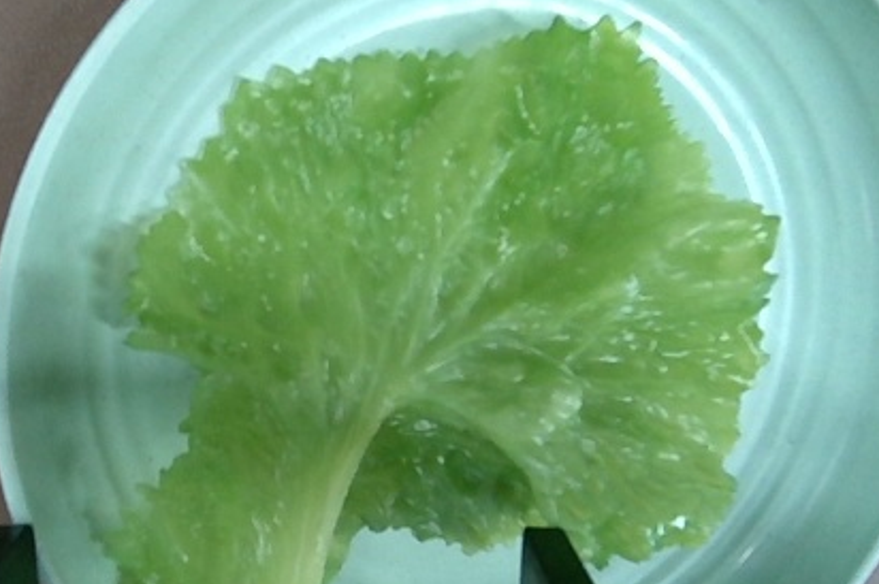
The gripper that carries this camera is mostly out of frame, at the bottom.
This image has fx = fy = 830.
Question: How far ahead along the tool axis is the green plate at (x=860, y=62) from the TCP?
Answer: 10 mm

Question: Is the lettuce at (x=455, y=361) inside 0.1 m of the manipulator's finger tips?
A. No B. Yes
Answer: B

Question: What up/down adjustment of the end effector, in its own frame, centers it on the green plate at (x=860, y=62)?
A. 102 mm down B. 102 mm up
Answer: B

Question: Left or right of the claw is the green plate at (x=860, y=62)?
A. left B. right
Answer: B

